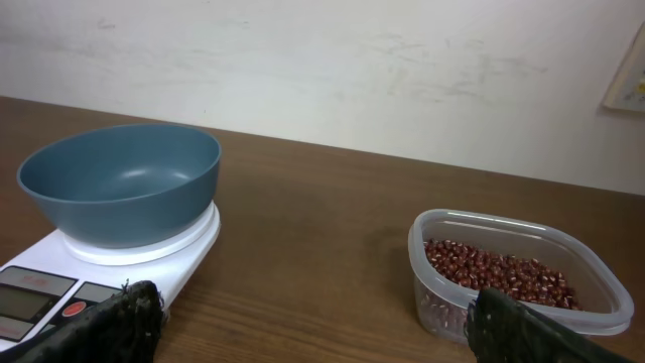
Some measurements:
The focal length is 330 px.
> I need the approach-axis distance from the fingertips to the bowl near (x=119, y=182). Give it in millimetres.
263
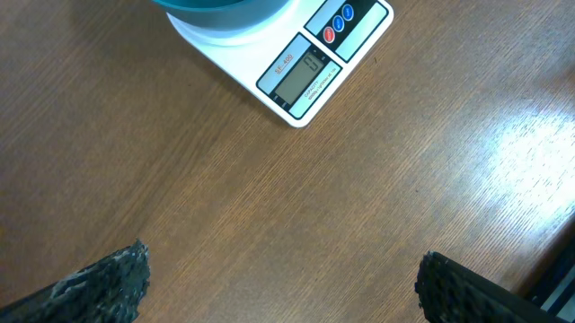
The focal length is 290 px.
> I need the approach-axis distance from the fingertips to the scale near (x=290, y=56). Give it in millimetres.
228
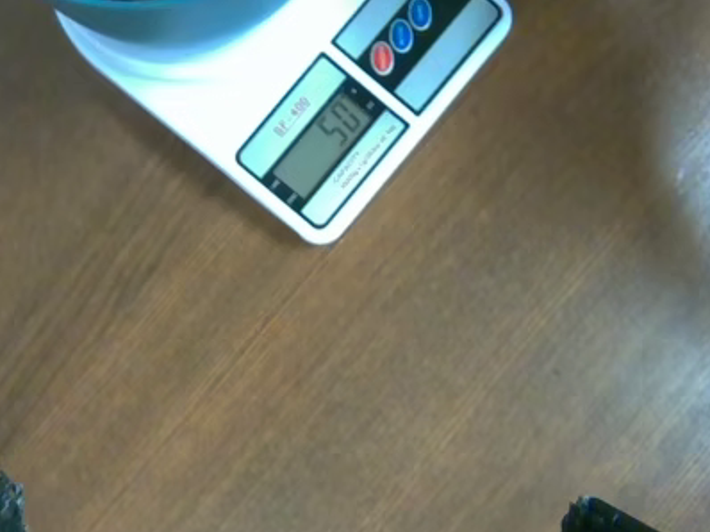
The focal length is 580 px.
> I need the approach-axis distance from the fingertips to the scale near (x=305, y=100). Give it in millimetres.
227
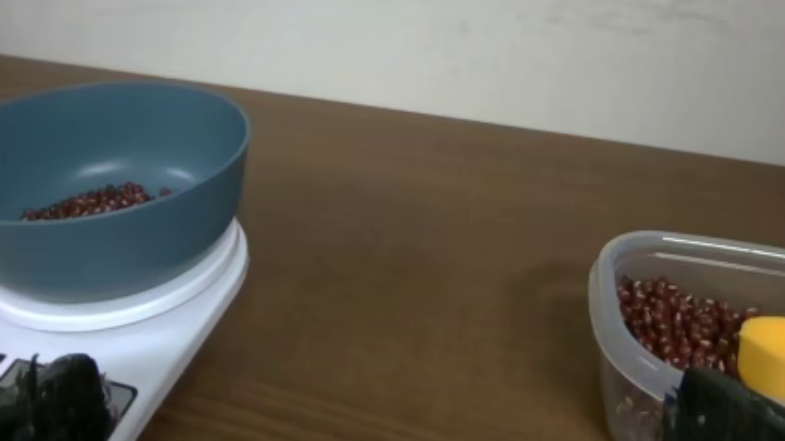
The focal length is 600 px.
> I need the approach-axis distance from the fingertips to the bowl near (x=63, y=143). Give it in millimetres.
281
